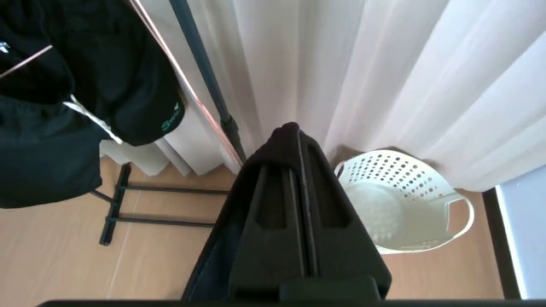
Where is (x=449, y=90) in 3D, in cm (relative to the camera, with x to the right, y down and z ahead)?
(47.2, -16.5, 73.4)

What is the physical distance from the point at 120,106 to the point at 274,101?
41.8 cm

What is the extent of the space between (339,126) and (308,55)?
12.13 inches

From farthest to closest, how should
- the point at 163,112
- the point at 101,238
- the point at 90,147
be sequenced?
the point at 101,238 > the point at 163,112 > the point at 90,147

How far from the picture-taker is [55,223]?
141.0cm

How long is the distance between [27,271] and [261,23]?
1.574 metres

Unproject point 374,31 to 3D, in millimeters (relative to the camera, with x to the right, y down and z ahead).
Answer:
(216, -254, 577)

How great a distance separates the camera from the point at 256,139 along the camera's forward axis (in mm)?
1030

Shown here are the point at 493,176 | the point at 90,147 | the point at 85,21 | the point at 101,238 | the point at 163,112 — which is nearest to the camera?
the point at 85,21

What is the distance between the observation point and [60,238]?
1.370 metres

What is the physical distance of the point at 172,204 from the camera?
1411 millimetres

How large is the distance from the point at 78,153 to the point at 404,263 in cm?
129.4

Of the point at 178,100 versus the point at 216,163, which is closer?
the point at 178,100

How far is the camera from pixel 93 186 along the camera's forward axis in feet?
2.561

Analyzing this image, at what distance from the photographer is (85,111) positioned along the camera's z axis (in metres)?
0.566

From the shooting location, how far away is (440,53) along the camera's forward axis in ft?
1.984

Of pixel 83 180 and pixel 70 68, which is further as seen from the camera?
pixel 83 180

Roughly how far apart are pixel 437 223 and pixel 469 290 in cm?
41.2

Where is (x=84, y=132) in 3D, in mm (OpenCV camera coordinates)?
(-431, -47, 638)

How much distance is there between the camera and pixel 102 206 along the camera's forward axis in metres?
1.435

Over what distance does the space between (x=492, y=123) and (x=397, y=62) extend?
1.329ft

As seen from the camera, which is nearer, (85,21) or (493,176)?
(85,21)

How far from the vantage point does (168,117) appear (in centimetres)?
82.2
